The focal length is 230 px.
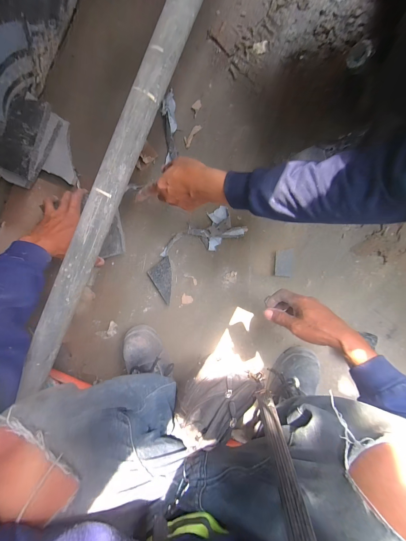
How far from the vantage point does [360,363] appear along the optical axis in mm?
350

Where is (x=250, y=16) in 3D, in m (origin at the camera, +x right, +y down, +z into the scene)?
(0.115, -0.616, 0.565)

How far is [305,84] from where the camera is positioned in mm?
575

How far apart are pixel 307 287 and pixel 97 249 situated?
517 mm

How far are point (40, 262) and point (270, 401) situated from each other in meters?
0.456

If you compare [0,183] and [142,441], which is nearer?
[142,441]

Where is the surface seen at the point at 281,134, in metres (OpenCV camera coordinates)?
(0.200, -0.346, 0.591)

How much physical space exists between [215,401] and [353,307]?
45.0 centimetres

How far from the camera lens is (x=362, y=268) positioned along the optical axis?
24.00 inches

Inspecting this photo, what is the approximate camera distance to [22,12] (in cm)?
47.3

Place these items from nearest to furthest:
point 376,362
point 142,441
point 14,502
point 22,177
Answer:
1. point 14,502
2. point 142,441
3. point 376,362
4. point 22,177

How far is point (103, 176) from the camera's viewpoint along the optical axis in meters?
0.375

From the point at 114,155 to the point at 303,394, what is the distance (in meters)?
0.653

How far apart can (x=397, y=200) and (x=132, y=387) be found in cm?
41.5

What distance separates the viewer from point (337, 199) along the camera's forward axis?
28.2 cm

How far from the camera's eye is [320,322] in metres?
0.395

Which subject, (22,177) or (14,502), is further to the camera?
(22,177)

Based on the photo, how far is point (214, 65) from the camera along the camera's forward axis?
0.570m

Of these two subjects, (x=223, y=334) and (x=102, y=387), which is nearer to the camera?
(x=102, y=387)

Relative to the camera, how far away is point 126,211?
0.589 metres

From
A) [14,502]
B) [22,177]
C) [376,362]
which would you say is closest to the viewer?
[14,502]

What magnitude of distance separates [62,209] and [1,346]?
1.035 ft

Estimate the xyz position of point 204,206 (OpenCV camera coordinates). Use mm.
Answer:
(4, -165, 602)
